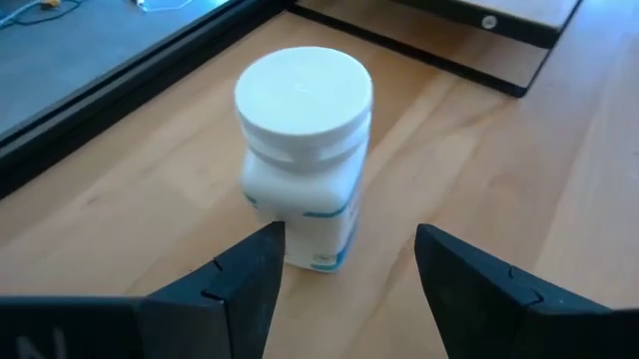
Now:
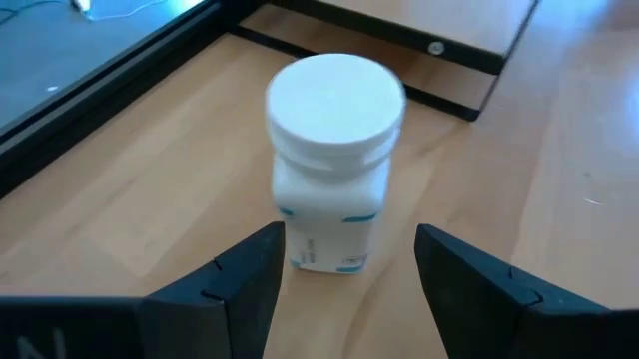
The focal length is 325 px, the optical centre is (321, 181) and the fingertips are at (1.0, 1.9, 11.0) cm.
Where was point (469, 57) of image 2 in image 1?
[522, 30]
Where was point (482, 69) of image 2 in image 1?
[534, 43]
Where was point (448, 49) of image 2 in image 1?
[501, 22]
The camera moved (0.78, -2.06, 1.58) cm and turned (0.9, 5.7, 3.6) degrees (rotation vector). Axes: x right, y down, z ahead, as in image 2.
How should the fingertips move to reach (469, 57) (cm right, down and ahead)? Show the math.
Match in image 1: (522, 30)
Lens distortion: small
Corrected for the turn = (522, 30) rotated by (-0.9, -5.7, -3.6) degrees = (470, 33)
Shift in y = 33 - 57 = -24 px
Pixels from centre = 33 - 181 = -148 px
Depth = (focal length * move down - pixels from centre * move ahead) / shift = (325 * (-2.06) - (-148) * 1.58) / (-24) = (-669.5 - (-233.84)) / (-24) = -435.66 / (-24) = 18.2 cm
Right of the camera: about 8.4 cm
Down from the camera: about -7.1 cm
From the fingertips = (right, down, depth) - fingertips = (8.4, -7.1, 18.2) - (1.0, 1.9, 11.0) = (7.4, -9.0, 7.2) cm
If I closed now, would that point be between the fingertips? no
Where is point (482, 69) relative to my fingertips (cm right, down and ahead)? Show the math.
Match in image 1: (534, 43)
Lens distortion: small
Corrected for the turn = (534, 43) rotated by (-0.9, -5.7, -3.6) degrees = (481, 45)
Shift in y = 45 - 69 = -24 px
Pixels from centre = 45 - 181 = -136 px
Depth = (focal length * move down - pixels from centre * move ahead) / shift = (325 * (-2.06) - (-136) * 1.58) / (-24) = (-669.5 - (-214.88)) / (-24) = -454.62 / (-24) = 18.9 cm
Right of the camera: about 9.4 cm
Down from the camera: about -6.7 cm
From the fingertips = (right, down, depth) - fingertips = (9.4, -6.7, 18.9) - (1.0, 1.9, 11.0) = (8.4, -8.6, 7.9) cm
If I closed now, would that point be between the fingertips? no
